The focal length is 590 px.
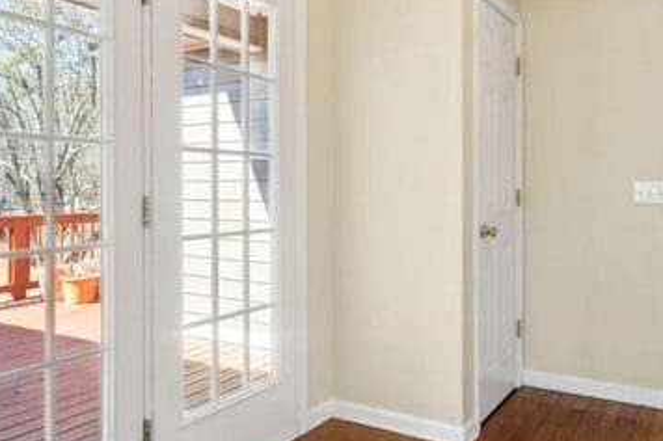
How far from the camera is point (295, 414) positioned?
2.75m

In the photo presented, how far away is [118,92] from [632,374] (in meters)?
2.76

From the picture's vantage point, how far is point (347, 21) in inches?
112

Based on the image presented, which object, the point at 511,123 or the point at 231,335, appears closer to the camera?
the point at 231,335

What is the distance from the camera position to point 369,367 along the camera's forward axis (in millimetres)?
2849

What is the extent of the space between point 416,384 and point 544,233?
1168 mm

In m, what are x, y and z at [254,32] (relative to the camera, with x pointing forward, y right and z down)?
(2.51, -0.32, -0.80)

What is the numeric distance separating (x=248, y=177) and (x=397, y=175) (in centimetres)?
69

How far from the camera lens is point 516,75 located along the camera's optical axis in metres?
3.14

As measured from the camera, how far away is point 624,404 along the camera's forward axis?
295 cm

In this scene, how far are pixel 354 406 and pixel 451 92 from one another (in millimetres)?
1575

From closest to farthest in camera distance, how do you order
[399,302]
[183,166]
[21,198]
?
[21,198] → [183,166] → [399,302]

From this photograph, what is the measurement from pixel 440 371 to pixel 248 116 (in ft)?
4.58

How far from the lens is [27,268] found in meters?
1.79

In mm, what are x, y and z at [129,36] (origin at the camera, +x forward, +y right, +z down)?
(1991, -651, -605)

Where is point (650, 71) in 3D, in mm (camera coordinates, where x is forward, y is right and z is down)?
(2825, 1641, -765)

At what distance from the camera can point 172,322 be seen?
2.17m

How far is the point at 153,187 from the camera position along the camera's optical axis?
209cm

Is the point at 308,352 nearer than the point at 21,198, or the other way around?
the point at 21,198

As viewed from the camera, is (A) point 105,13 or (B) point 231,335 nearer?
(A) point 105,13

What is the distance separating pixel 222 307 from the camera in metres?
2.39

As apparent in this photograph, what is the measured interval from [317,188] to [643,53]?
1816 millimetres

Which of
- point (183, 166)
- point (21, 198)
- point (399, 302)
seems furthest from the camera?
point (399, 302)
